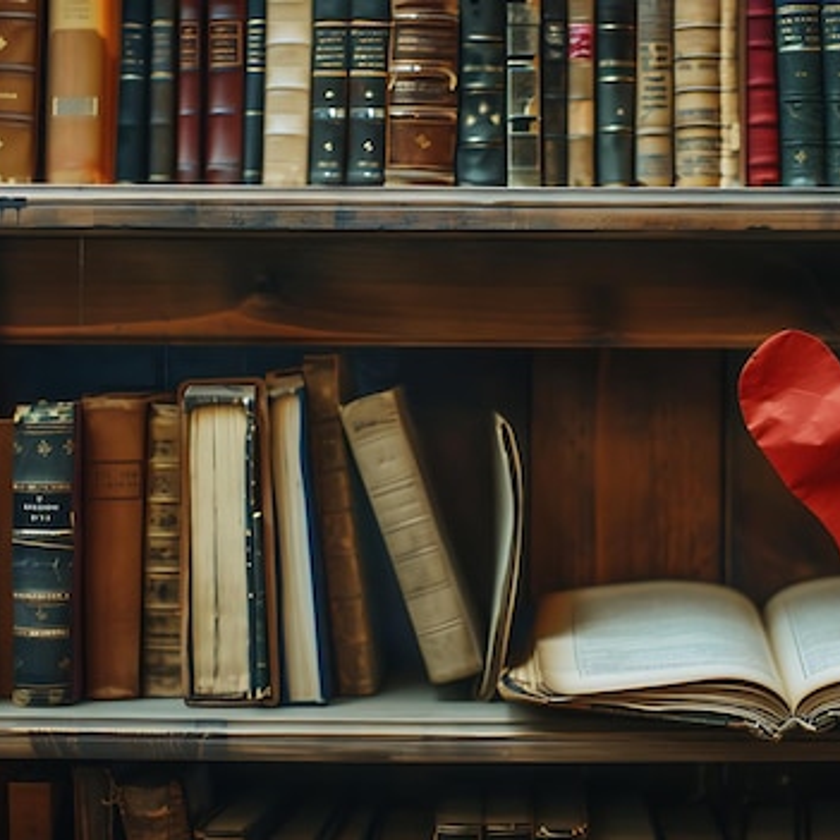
I want to know how far the open book at (798, 656) is from the spot at pixel (525, 317). A rough figure will do. 0.3 metres
I want to know how far the spot at pixel (707, 515) is from the dark brown book at (341, 532). A rough figure will do. 0.3 metres
I want to know how far the spot at pixel (269, 659) is from the spot at pixel (314, 384). A rough figure will do. 0.2 metres
Estimate the camera's range to the dark brown book at (341, 532). A rough figure will do. 1.6 metres
Please report the distance between the lens and the open book at (798, 656). A rough figure will do. 1.6 metres
Can you tell how far the spot at pixel (707, 515) is from the camera? A rough figure will do. 1.8 metres
How far away does the spot at pixel (314, 384) sit from the point where this was shot? A rough figure will do. 1.6 metres
the depth at the spot at pixel (525, 317)? A rough figure will do. 1.6 metres
